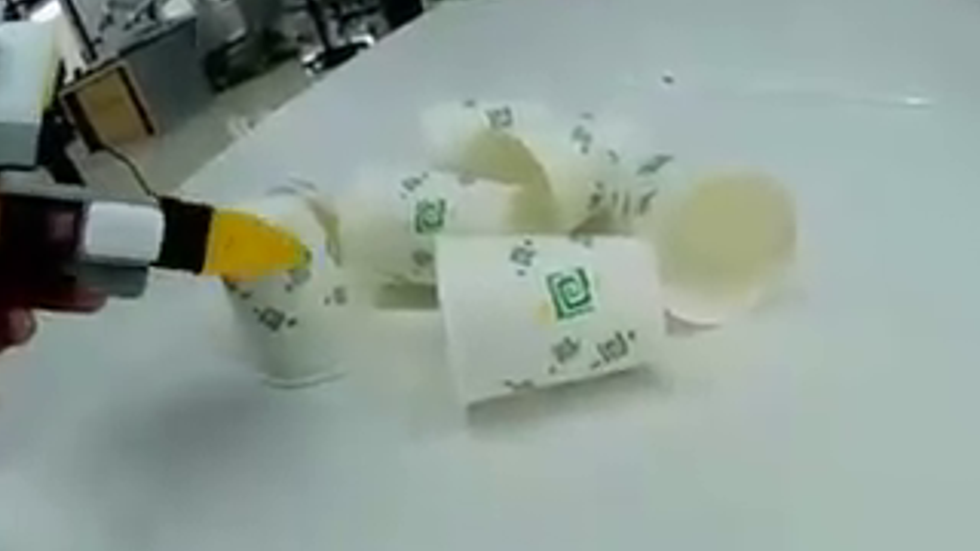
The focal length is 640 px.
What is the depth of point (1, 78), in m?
0.183
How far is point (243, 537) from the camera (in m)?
0.258
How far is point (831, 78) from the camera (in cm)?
45.7
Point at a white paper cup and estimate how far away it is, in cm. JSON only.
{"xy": [546, 310], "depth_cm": 23.3}
